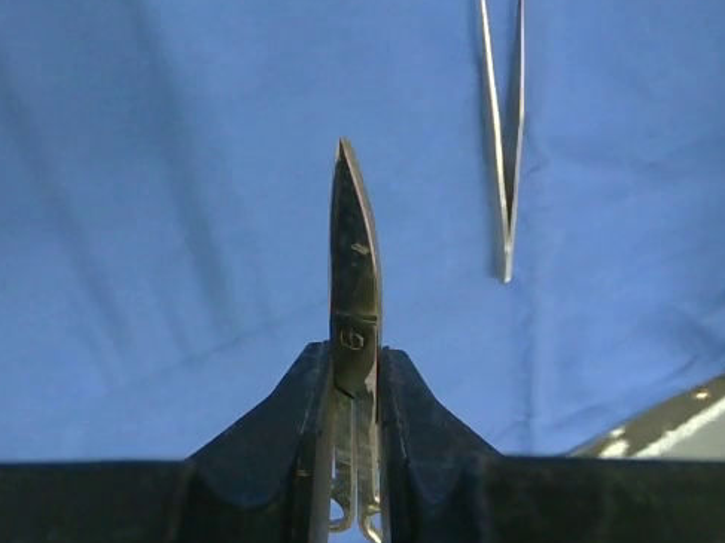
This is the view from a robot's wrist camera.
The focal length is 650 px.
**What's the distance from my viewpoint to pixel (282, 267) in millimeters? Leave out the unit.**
234

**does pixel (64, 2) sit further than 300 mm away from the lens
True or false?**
False

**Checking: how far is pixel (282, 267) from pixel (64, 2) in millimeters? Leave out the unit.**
108

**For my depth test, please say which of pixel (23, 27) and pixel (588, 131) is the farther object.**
pixel (588, 131)

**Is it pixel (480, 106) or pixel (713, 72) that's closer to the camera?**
pixel (480, 106)

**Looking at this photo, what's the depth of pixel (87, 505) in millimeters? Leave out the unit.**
33

